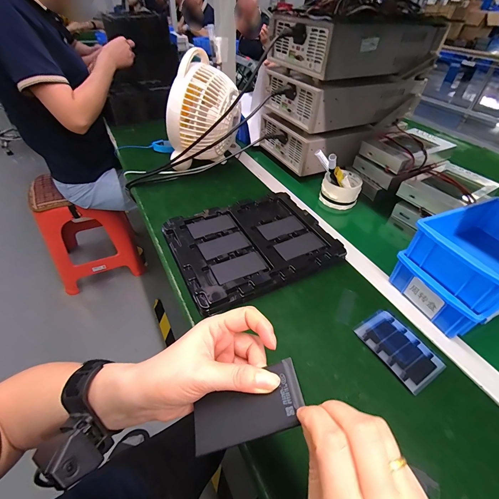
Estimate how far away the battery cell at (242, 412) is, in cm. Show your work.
Endpoints: (194, 424), (301, 390)
True size ≈ 8.4 cm
Apparent size = √((301 - 194)² + (424 - 390)²) = 112 px
Focal length ≈ 270 px
Depth = focal length × true size / apparent size = 270 × 8.4 / 112 = 20.2 cm
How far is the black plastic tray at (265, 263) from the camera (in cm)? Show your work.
Endpoints: (194, 302), (338, 240)
True size ≈ 28.7 cm
Apparent size = √((338 - 194)² + (302 - 240)²) = 157 px
Depth = focal length × true size / apparent size = 270 × 28.7 / 157 = 49.4 cm
